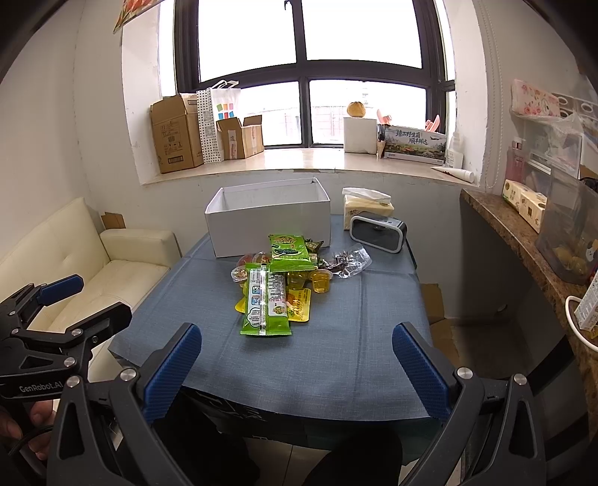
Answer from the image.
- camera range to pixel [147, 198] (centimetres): 93.3
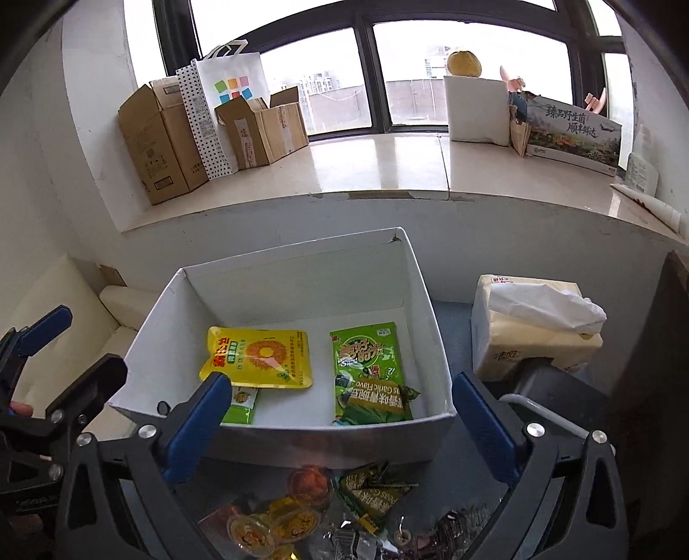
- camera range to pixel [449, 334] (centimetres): 30.3
